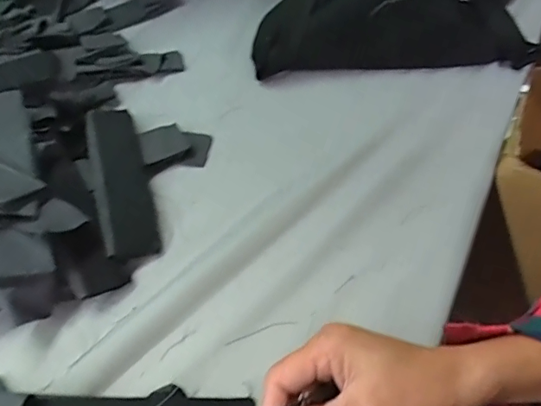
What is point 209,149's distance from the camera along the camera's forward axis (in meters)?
0.50

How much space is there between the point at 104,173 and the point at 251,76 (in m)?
0.20

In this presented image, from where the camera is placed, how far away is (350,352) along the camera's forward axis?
0.28 meters

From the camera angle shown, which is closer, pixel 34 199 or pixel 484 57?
pixel 34 199

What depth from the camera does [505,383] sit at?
0.28m

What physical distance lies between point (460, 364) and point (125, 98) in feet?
1.45

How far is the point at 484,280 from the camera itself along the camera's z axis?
2.017ft

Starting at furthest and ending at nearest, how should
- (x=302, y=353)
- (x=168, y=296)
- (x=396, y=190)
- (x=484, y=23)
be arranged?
1. (x=484, y=23)
2. (x=396, y=190)
3. (x=168, y=296)
4. (x=302, y=353)

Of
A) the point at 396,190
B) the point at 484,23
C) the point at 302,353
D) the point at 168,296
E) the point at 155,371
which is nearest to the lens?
the point at 302,353

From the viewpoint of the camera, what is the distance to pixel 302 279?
39.5cm

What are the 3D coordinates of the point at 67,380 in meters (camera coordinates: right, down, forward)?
(-0.151, 0.132, 0.360)

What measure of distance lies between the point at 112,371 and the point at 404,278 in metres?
0.24

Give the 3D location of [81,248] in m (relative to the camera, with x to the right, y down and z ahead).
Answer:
(-0.157, 0.038, 0.403)

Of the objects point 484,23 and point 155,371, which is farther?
point 484,23

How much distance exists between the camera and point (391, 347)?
282 mm

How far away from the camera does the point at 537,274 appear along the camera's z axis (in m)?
0.50

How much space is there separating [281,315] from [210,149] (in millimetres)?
199

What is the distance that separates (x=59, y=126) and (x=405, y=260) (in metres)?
0.36

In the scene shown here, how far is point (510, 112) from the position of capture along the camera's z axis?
1.715ft

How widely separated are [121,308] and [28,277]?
75mm

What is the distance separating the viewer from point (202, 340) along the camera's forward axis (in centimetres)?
37.1

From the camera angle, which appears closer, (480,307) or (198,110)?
(198,110)

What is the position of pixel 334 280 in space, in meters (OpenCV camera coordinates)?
(0.052, 0.063, 0.397)
